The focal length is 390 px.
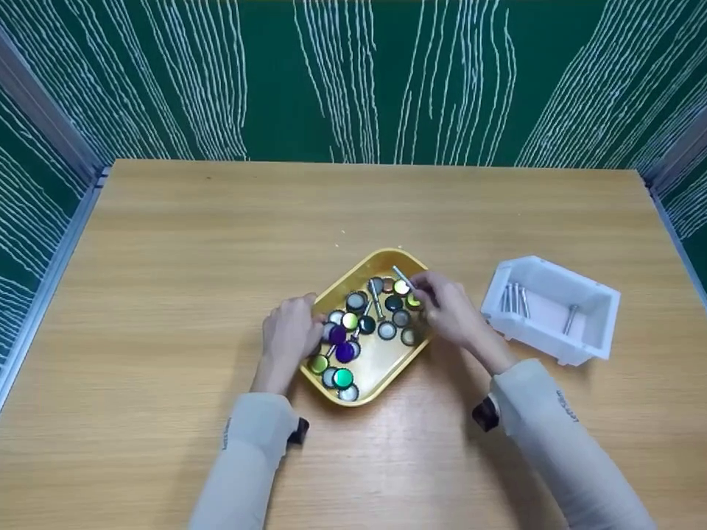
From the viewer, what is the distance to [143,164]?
816mm

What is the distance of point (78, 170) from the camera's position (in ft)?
2.71

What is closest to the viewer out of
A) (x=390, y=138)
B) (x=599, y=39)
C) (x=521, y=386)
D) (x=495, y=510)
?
(x=521, y=386)

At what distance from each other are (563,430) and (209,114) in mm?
735

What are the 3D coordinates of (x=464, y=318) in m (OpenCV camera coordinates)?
(0.141, 0.067, 0.482)

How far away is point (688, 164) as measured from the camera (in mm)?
751

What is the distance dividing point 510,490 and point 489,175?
0.58 m

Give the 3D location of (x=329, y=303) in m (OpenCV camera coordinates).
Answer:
(-0.037, 0.062, 0.621)

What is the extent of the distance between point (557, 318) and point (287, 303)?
440mm

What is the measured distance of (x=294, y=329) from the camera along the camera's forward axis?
1.714 feet

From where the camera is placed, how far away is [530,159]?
798 mm

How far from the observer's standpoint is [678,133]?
0.73 metres

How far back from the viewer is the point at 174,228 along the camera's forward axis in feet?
2.36

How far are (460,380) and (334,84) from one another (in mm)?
526

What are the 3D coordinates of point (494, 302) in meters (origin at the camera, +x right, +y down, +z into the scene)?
(0.224, 0.060, 0.604)

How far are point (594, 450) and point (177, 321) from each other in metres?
0.58

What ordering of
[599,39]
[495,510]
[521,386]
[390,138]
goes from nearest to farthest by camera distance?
[521,386]
[495,510]
[599,39]
[390,138]

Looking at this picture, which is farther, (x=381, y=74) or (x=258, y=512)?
(x=381, y=74)

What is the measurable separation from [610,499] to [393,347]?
332 millimetres

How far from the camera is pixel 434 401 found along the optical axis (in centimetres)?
56.2

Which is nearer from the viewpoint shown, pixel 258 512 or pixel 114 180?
pixel 258 512

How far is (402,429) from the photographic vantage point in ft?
1.78

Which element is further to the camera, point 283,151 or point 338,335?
point 283,151
